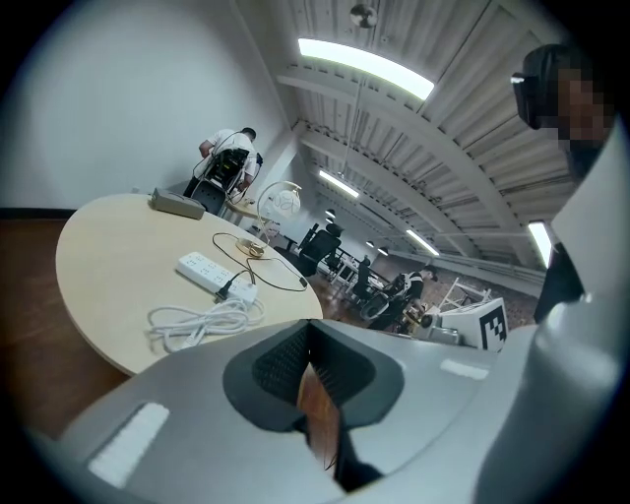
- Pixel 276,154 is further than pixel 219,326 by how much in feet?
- 7.1 feet
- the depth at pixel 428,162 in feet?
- 5.5 feet
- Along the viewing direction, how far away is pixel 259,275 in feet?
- 1.7 feet
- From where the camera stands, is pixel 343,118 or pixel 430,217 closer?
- pixel 343,118
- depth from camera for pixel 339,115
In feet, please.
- 6.0 feet
